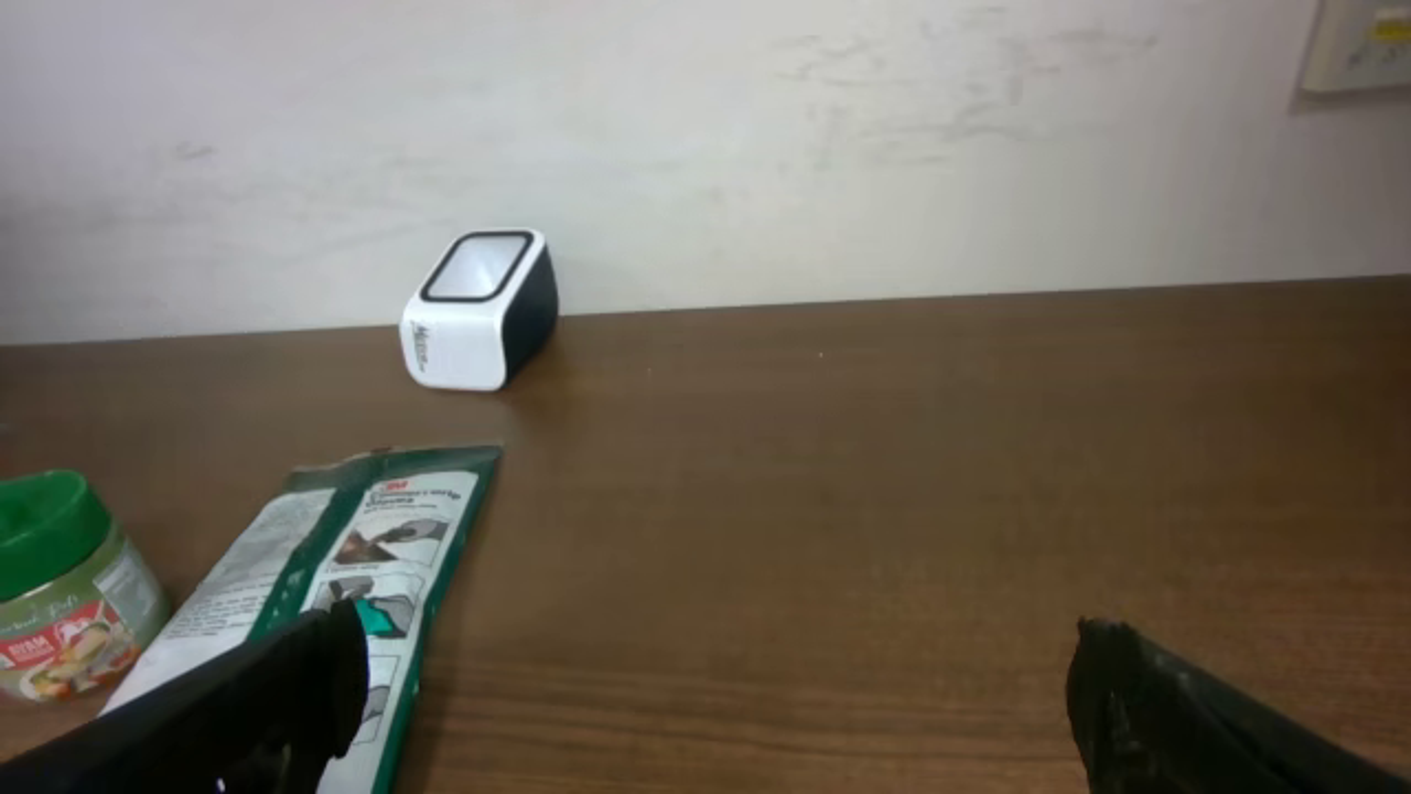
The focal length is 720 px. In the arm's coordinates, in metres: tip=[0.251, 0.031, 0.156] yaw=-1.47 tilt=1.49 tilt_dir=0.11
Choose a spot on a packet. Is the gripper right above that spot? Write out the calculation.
Packet: at (356, 537)
Where the gripper would land: below the picture
Gap right in the picture ≈ -0.199 m
Gap up in the picture ≈ 0.219 m
Picture right, in the arm's axes = (cos(yaw), sin(yaw)) = (cos(-1.47), sin(-1.47)) = (0.101, -0.995)
Picture up, in the arm's axes = (-sin(yaw), cos(yaw)) = (0.995, 0.101)
Move = gap right × picture right + gap up × picture up = -0.199 × (0.101, -0.995) + 0.219 × (0.995, 0.101) = (0.198, 0.220) m
Target = tip + move = (0.251, 0.031) + (0.198, 0.220) = (0.449, 0.251) m
Distance to move = √(0.198² + 0.220²) = 0.296 m
Lined up (within 0.02 m)? 0.296 ≥ 0.02, so no
